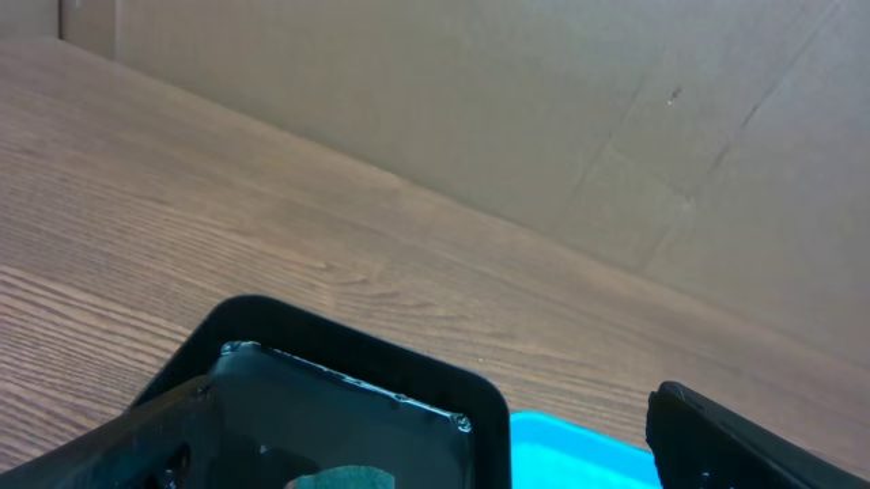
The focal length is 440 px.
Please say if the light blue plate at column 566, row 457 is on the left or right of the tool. right
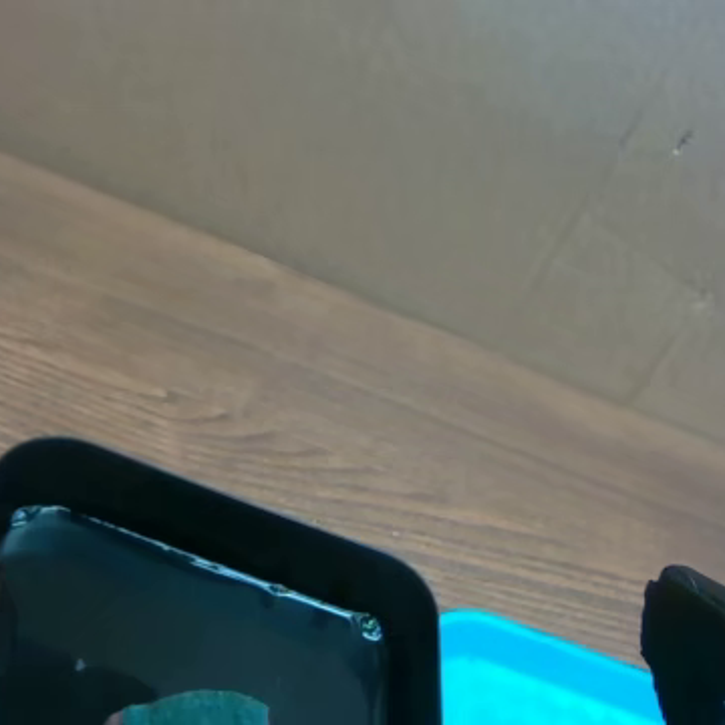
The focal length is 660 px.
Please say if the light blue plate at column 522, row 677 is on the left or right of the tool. right
